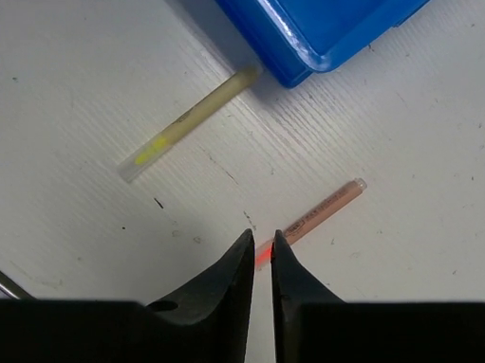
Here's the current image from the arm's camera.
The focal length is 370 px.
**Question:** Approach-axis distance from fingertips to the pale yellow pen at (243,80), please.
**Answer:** 14.0 centimetres.

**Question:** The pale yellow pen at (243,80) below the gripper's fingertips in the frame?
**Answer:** No.

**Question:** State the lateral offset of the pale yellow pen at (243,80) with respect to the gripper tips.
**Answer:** Left: 1.8 centimetres.

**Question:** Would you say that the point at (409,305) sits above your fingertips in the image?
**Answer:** No.

